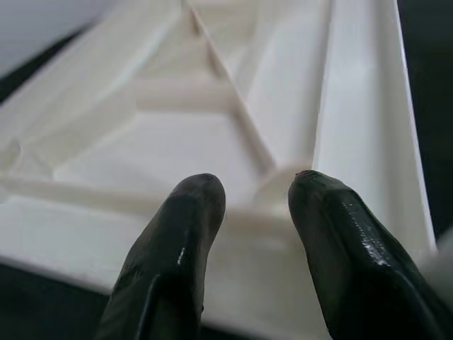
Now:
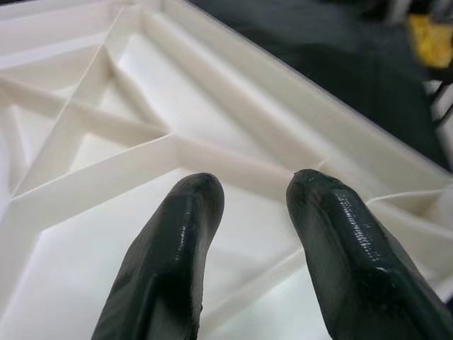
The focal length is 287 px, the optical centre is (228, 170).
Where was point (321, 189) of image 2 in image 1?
on the gripper
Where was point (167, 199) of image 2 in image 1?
on the gripper
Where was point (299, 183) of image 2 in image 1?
on the gripper
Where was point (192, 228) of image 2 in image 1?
on the gripper
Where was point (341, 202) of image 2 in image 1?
on the gripper
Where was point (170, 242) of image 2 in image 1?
on the gripper
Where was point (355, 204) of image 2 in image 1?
on the gripper
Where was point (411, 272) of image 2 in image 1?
on the gripper
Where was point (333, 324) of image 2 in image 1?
on the gripper
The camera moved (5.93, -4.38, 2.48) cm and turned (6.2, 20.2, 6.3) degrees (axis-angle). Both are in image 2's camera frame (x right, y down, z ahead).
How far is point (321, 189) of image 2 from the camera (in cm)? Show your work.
Same point in image 1: it moves with the camera, so can't triangulate
Estimated depth ≈ 7.5 cm
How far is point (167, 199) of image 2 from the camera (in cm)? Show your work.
Same point in image 1: it moves with the camera, so can't triangulate
Estimated depth ≈ 7.3 cm
